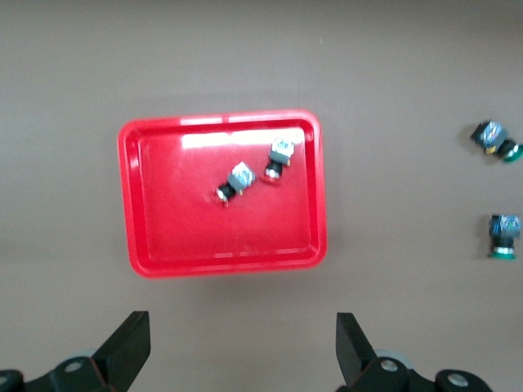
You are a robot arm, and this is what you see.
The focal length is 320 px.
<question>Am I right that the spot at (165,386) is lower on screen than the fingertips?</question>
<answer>yes</answer>
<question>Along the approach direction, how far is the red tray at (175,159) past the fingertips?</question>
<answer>38.6 cm</answer>
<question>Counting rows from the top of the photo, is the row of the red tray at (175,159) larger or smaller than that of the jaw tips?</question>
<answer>smaller</answer>
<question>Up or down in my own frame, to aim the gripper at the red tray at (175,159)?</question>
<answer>up</answer>
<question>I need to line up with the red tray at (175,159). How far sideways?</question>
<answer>left by 14.2 cm</answer>
